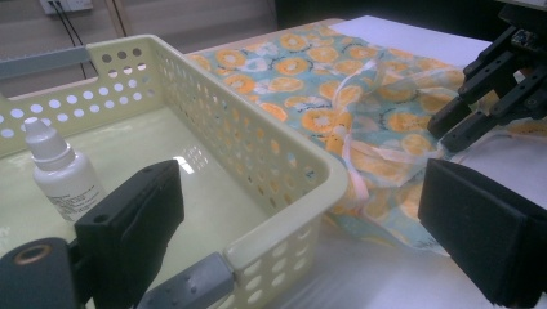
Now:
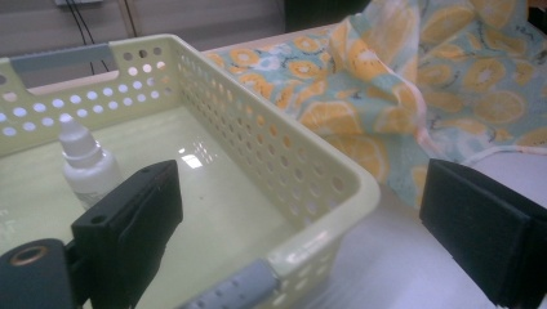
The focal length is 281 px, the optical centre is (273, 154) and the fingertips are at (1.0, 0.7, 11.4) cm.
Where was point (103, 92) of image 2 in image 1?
[83, 95]
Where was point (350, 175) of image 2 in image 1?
[320, 164]
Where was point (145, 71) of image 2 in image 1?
[125, 73]
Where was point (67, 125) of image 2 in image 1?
[35, 127]
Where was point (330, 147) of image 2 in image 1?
[302, 138]
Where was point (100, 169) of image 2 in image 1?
[72, 171]
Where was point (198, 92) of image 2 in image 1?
[179, 92]
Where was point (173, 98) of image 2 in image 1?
[156, 99]
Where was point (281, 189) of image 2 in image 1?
[260, 184]
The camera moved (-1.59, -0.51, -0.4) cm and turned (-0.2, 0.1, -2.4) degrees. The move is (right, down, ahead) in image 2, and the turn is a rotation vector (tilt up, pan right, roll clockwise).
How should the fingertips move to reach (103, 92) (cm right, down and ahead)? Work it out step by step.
Match in image 1: (83, 95)
Lens distortion: small
Without the rotation = (83, 95) rotated by (0.2, -0.1, 2.4) degrees = (85, 86)
Shift in x = 85 − 103 = -18 px
Pixels from centre = 85 − 273 = -188 px
Depth = (focal length × move right − pixels from centre × move ahead) / shift = (281 × (-1.59) − (-188) × (-0.4)) / (-18) = (-446.79 − 75.2) / (-18) = -521.99 / (-18) = 29.0 cm
Right of the camera ≈ -17.7 cm
Down from the camera ≈ -6.6 cm
Offset = (right, down, depth) − fingertips = (-17.7, -6.6, 29.0) − (1.0, 0.7, 11.4) = (-18.7, -7.3, 17.6) cm
If I closed now, would that point be between the fingertips? no
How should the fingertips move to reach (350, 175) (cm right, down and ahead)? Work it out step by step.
Match in image 1: (320, 164)
Lens distortion: small
Without the rotation = (320, 164) rotated by (0.2, -0.1, 2.4) degrees = (319, 165)
Shift in x = 319 − 350 = -31 px
Pixels from centre = 319 − 273 = 46 px
Depth = (focal length × move right − pixels from centre × move ahead) / shift = (281 × (-1.59) − 46 × (-0.4)) / (-31) = (-446.79 − (-18.4)) / (-31) = -428.39 / (-31) = 13.8 cm
Right of the camera = (x − centre x) × depth / focal length = (350 − 273) × 13.8 / 281 = 3.8 cm
Down from the camera = (y − centre y) × depth / focal length = (175 − 154) × 13.8 / 281 = 1.0 cm
Offset = (right, down, depth) − fingertips = (3.8, 1.0, 13.8) − (1.0, 0.7, 11.4) = (2.8, 0.3, 2.4) cm
If I closed now, would that point be between the fingertips? no
